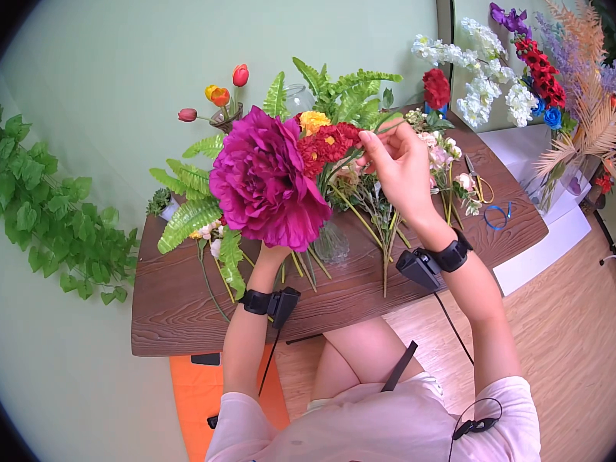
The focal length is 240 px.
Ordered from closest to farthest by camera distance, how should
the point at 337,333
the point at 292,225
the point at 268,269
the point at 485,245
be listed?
the point at 292,225, the point at 268,269, the point at 485,245, the point at 337,333

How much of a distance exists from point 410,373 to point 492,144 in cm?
88.9

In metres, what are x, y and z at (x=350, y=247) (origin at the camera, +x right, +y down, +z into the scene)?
(0.089, 0.035, 0.491)

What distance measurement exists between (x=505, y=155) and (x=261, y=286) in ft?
3.34

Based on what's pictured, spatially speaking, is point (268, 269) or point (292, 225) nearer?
point (292, 225)

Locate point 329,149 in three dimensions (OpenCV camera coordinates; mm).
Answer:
(23, -90, 252)

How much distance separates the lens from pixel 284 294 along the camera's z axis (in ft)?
1.20

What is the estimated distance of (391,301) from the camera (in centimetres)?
40.9

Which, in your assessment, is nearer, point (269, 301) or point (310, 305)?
point (269, 301)

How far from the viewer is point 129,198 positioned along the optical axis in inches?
32.79

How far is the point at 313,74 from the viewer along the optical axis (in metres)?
0.27

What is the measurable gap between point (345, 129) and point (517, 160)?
919mm

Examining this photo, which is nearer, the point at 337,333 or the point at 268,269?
the point at 268,269

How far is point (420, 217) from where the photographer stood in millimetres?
233

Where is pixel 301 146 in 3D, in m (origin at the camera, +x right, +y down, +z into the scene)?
(-0.007, -0.086, 0.231)

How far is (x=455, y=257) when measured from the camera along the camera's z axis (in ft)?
0.79

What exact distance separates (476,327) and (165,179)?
0.44 meters

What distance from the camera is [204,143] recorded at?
282 millimetres

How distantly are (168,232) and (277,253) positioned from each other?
162 mm

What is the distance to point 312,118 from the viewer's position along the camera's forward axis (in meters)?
0.26

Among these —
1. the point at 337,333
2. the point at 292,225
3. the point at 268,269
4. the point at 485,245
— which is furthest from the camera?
the point at 337,333

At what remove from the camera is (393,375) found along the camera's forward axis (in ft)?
1.40

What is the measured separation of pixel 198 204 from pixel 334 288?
299mm
